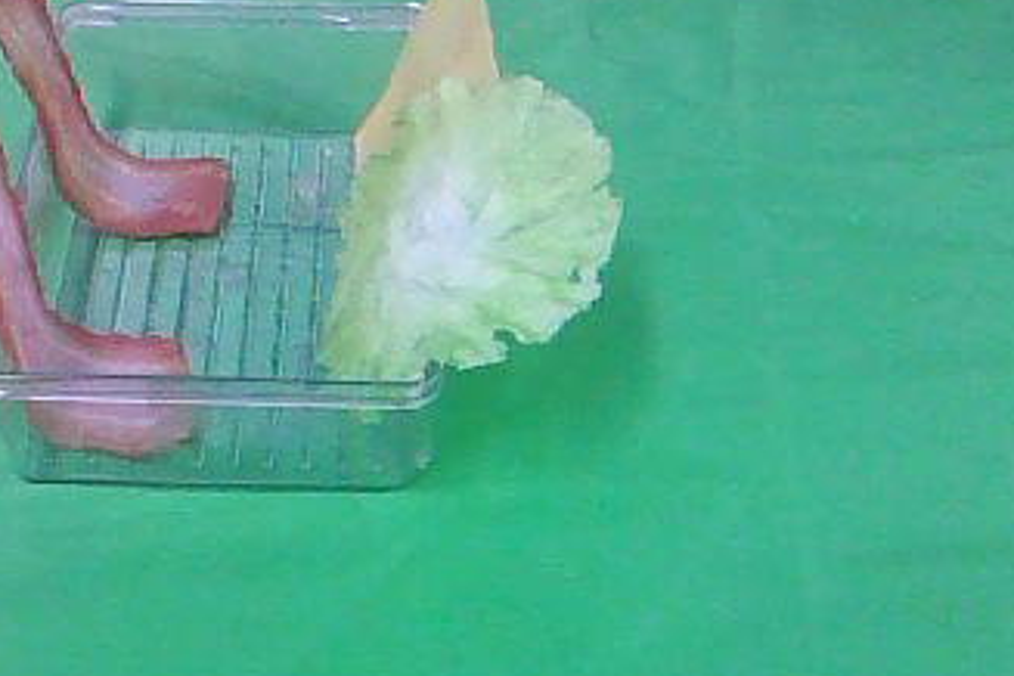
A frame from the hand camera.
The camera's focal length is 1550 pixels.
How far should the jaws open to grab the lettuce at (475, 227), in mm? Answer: 85 millimeters
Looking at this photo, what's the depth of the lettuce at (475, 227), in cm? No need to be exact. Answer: 45 centimeters
